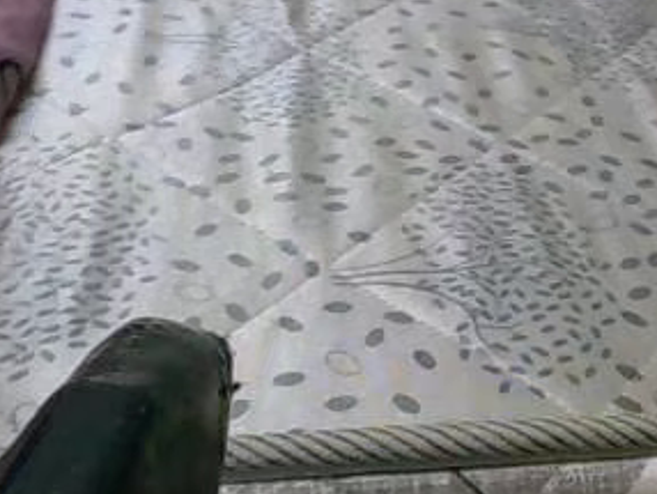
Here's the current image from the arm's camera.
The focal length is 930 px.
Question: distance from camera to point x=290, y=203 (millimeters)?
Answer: approximately 324 millimeters

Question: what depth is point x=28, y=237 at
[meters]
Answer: approximately 0.299 meters

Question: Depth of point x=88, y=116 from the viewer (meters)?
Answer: approximately 0.351 meters

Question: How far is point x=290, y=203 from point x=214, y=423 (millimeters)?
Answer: approximately 229 millimeters

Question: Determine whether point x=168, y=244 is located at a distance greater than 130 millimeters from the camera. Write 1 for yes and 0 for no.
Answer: 1

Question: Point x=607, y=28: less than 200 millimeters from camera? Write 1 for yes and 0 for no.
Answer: 0

